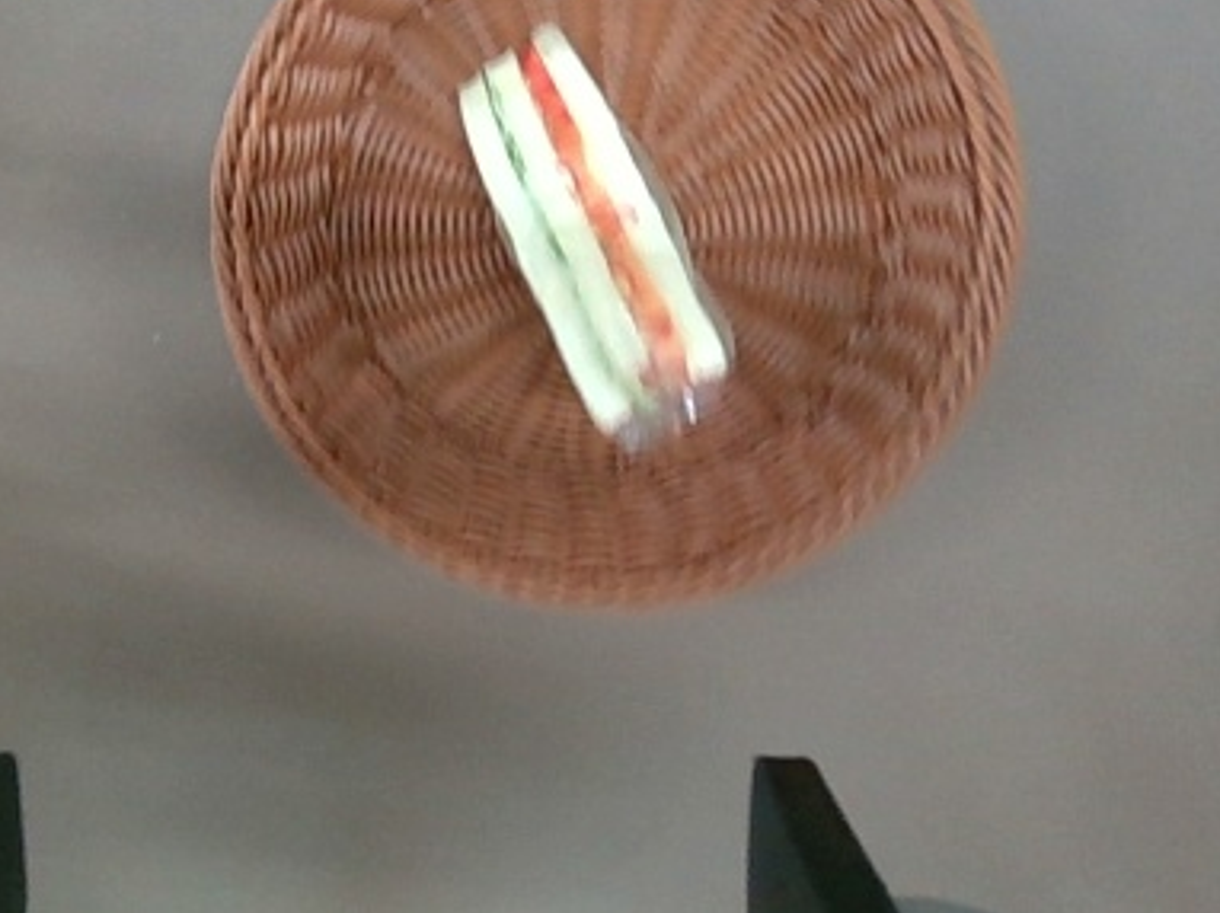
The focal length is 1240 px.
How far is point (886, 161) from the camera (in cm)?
48.0
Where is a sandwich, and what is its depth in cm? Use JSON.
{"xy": [592, 250], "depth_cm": 41.1}
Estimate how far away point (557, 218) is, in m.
0.423
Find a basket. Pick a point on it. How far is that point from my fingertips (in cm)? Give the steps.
Where the fingertips would meet: pixel (395, 774), depth ~ 16.3 cm
Basket: pixel (333, 346), depth ~ 50.3 cm
Forward = object depth - fingertip depth = 50.3 - 16.3 = 34.0 cm
Right of the fingertips ~ -5.0 cm
Down from the fingertips ~ -6.5 cm
Total distance = sqrt(forward**2 + right**2 + down**2) = sqrt(34.0**2 + (-5.0)**2 + (-6.5)**2) = 35.0 cm
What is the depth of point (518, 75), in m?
0.449
